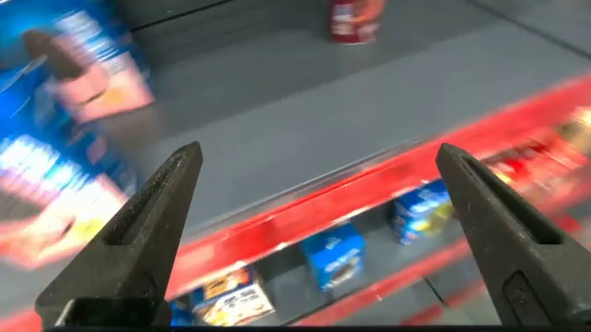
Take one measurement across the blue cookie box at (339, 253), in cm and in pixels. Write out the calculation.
True size: about 10.2 cm
Opposite edges: (310, 267), (364, 242)
Apparent size = sqrt((364 - 310)^2 + (267 - 242)^2) = 60 px
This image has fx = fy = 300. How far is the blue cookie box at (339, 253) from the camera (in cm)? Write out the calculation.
Distance from the camera = focal length * true size / apparent size = 300 * 10.2 / 60 = 51.0 cm
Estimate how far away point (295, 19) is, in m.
0.45
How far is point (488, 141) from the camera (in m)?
0.32
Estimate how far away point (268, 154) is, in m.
0.29
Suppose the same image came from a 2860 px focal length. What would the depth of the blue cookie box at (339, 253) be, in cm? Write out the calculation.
Distance from the camera = focal length * true size / apparent size = 2860 * 10.2 / 60 = 486.2 cm
